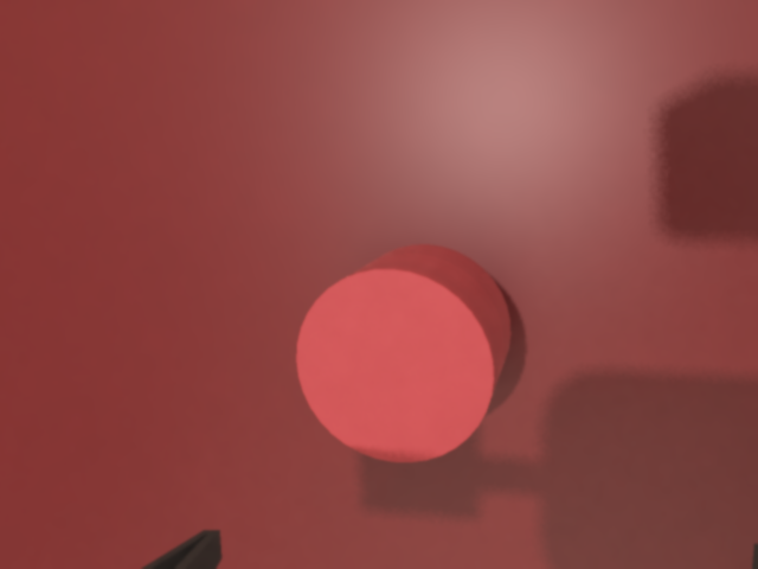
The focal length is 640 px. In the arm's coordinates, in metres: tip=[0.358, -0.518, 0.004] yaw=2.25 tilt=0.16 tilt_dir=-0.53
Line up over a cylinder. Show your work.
Cylinder: at (405, 353)
Going straight down, the gripper lands at: (525, 384)
Error right in the image ≈ -0.027 m
Error up in the image ≈ 0.021 m
Image right, in the arm's axes = (cos(yaw), sin(yaw)) = (cos(2.25), sin(2.25)) = (-0.628, 0.778)
Image up, in the arm's axes = (-sin(yaw), cos(yaw)) = (-0.778, -0.628)
Move = error right · image right + error up · image up = -0.027 · (-0.628, 0.778) + 0.021 · (-0.778, -0.628) = (0.001, -0.034) m
Goal = tip + move = (0.358, -0.518) + (0.001, -0.034) = (0.359, -0.552) m
Distance to move = √(0.001² + (-0.034)²) = 0.034 m
Lined up before moving (within 0.02 m)? 0.034 ≥ 0.02, so no
